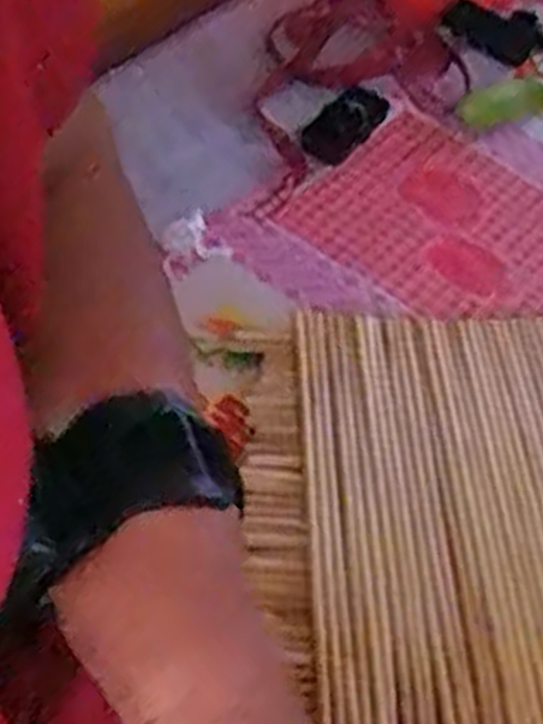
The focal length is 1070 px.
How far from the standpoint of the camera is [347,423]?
87.5 centimetres

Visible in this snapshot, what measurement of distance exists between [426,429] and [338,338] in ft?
0.360

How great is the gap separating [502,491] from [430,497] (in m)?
0.056

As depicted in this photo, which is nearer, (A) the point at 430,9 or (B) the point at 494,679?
(B) the point at 494,679

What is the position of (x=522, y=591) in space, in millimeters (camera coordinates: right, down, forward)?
(179, 165, 775)

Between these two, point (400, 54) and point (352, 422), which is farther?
point (400, 54)

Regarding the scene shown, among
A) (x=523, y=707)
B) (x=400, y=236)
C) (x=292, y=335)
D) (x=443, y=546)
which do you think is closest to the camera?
(x=523, y=707)

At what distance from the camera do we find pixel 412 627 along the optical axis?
749 mm

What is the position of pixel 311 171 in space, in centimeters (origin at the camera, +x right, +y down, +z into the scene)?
(3.8, -18.5, 106.4)

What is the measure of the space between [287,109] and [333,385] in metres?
0.349

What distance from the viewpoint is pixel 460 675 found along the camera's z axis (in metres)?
0.725

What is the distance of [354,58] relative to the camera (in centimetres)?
121.3

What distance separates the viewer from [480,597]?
77.1cm

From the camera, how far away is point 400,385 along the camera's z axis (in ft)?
2.966

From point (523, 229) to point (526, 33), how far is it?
25.1 cm

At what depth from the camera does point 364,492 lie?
2.756ft

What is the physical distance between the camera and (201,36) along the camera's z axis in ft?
3.765

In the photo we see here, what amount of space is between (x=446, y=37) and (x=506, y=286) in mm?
321

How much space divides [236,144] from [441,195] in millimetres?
209

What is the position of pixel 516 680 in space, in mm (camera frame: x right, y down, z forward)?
(165, 215, 724)

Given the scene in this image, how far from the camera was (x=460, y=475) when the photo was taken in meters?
0.853

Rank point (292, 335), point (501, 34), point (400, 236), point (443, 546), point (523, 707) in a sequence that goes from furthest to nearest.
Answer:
1. point (501, 34)
2. point (400, 236)
3. point (292, 335)
4. point (443, 546)
5. point (523, 707)
